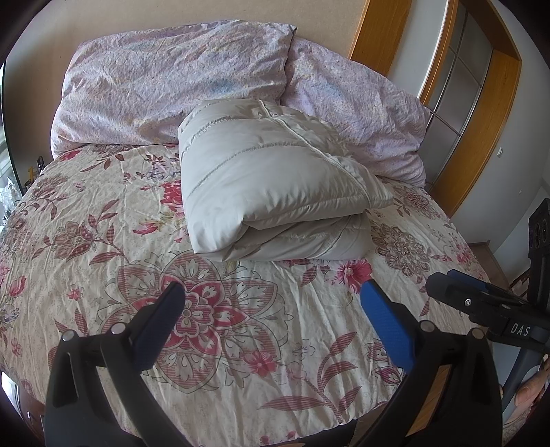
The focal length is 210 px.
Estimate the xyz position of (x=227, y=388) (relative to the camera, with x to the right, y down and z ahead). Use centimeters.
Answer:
(-4.2, 14.4, 14.3)

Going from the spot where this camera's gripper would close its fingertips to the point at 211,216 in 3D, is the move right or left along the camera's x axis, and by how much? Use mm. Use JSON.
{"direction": "left", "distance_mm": 60}

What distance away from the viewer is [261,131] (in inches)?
10.26

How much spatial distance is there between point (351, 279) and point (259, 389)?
0.602 feet

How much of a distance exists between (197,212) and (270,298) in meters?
0.120

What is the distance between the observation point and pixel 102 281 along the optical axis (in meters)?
0.175

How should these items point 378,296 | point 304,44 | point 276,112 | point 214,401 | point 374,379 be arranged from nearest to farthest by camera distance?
point 378,296 → point 214,401 → point 374,379 → point 276,112 → point 304,44

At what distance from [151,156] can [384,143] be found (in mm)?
593

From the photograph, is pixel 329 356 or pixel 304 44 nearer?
pixel 329 356

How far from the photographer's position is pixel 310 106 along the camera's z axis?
456 mm

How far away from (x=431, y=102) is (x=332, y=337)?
1.436 m

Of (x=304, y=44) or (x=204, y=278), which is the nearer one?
(x=204, y=278)

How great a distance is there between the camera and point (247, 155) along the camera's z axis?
0.733 feet

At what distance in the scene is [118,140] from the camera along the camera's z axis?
0.357m

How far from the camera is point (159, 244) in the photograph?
23.5 centimetres

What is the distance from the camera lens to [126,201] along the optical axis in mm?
270

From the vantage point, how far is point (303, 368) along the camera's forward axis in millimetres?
173

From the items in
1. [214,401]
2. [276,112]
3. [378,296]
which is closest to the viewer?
[378,296]

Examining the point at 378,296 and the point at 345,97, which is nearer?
the point at 378,296

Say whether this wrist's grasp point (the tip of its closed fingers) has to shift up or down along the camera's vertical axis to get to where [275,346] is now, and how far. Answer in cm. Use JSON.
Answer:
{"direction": "down", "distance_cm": 8.5}

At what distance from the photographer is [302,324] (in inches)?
8.21

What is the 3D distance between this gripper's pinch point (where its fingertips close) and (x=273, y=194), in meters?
0.091

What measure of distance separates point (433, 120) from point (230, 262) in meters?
1.501

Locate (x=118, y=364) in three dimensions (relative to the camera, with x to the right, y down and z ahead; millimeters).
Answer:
(-52, 46, 44)

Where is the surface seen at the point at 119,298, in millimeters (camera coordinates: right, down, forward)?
(-165, 78, 171)

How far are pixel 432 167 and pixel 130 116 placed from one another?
1.803m

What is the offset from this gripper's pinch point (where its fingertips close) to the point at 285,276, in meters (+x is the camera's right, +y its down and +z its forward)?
(0.015, 0.027, 0.121)
